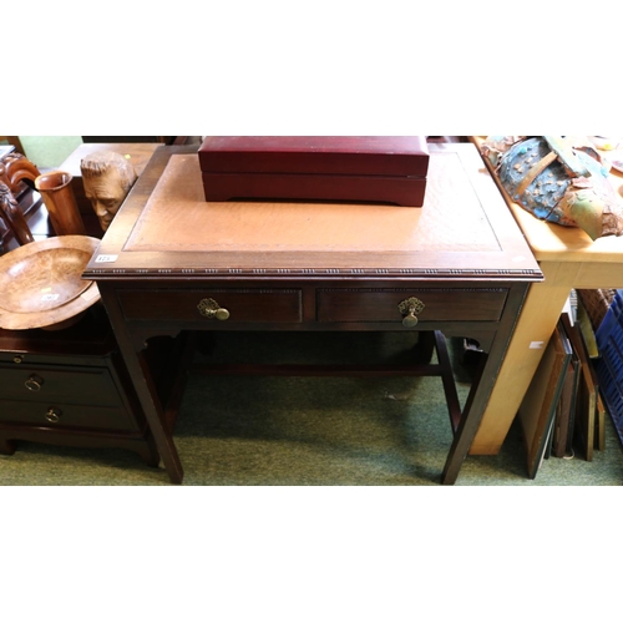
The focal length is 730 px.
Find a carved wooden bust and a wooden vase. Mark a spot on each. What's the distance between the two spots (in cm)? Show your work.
Carved wooden bust: pixel (106, 182), depth ≈ 157.2 cm
Wooden vase: pixel (60, 202), depth ≈ 165.0 cm
Difference in the image plane ≈ 13.0 cm
Depth difference = 165.0 - 157.2 = 7.8 cm
Distance = √(difference in the image plane² + depth difference²) = √(13.0² + 7.8²) = 15.2 cm
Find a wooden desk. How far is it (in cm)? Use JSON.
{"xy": [313, 268], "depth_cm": 136.1}
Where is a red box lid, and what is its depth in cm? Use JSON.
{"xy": [318, 153], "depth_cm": 141.5}
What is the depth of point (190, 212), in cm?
149.0
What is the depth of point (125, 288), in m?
1.40
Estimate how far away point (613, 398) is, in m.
1.94
